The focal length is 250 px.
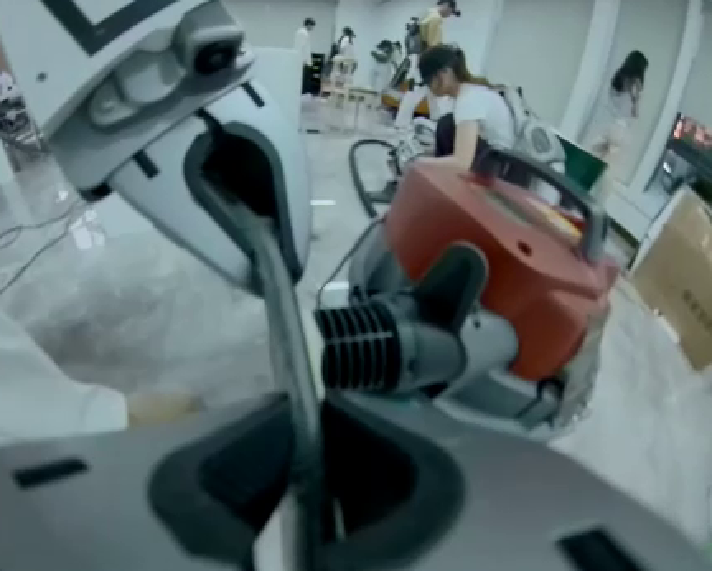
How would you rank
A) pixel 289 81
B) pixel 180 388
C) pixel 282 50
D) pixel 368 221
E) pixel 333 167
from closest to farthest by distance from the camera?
pixel 180 388 < pixel 282 50 < pixel 289 81 < pixel 368 221 < pixel 333 167

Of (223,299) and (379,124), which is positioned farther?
(379,124)

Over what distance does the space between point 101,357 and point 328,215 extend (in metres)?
0.886

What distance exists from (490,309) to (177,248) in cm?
86.1

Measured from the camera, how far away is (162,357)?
0.436 m

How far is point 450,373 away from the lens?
14.0 cm

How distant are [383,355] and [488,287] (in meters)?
0.072

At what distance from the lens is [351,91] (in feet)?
6.427

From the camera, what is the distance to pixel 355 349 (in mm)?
124

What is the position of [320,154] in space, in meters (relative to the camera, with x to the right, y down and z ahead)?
(-0.222, -0.897, 1.552)

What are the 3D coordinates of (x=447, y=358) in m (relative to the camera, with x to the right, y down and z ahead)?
(0.051, 0.040, 0.135)

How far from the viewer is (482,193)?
0.618 feet

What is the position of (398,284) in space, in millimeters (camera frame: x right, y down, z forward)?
(33, -1, 195)

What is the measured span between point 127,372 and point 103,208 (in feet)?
2.047

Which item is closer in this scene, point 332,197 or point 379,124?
point 332,197

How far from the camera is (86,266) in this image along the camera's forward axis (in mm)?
530

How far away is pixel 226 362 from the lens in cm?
47.2

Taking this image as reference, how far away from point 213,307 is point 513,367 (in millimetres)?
612

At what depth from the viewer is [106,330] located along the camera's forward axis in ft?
1.399

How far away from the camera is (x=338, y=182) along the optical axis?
4.044 ft

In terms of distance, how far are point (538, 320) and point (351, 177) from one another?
134.1 centimetres

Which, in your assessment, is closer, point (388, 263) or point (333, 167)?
point (388, 263)

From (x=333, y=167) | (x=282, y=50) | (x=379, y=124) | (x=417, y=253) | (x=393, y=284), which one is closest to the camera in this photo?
(x=417, y=253)
